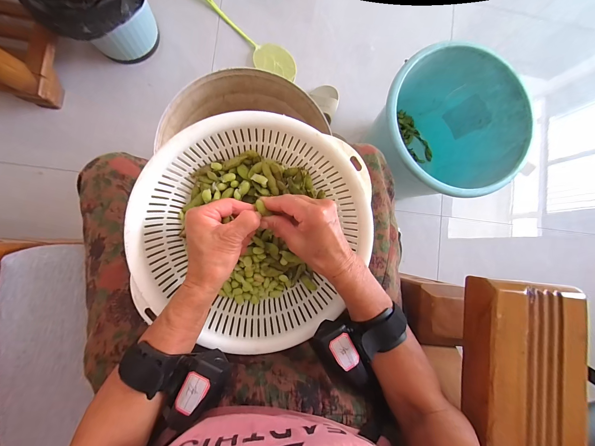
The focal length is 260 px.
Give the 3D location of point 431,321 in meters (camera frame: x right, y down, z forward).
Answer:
(0.191, 0.140, 0.371)

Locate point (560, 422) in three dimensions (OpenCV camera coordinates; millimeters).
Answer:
(265, 201, 262)

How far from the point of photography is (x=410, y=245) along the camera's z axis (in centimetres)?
86.7

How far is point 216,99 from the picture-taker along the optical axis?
50.3cm

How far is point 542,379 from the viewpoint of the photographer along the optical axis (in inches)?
10.42

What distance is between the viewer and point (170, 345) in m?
0.249

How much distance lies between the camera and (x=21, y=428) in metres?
0.343

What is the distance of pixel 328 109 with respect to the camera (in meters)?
0.787

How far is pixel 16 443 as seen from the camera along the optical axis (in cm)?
34.5

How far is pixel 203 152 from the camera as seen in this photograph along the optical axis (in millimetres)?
319

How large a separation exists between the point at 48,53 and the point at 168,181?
72.7 centimetres

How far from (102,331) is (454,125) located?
0.909m

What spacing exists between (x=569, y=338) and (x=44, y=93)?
1121 millimetres

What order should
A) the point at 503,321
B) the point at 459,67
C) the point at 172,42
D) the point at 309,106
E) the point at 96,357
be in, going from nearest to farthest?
the point at 503,321 < the point at 96,357 < the point at 309,106 < the point at 459,67 < the point at 172,42

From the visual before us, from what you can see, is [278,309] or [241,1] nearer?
[278,309]

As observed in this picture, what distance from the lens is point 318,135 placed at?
0.977ft

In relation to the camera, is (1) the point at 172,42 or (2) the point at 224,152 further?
(1) the point at 172,42

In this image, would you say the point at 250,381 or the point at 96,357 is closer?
the point at 250,381

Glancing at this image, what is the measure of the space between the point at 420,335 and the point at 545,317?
0.149 meters

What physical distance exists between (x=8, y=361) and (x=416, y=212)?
3.098ft

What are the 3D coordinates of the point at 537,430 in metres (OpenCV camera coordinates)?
(0.237, 0.205, 0.258)

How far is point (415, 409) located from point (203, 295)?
0.240 meters

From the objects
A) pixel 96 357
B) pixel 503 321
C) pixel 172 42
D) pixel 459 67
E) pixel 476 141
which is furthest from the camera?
pixel 172 42
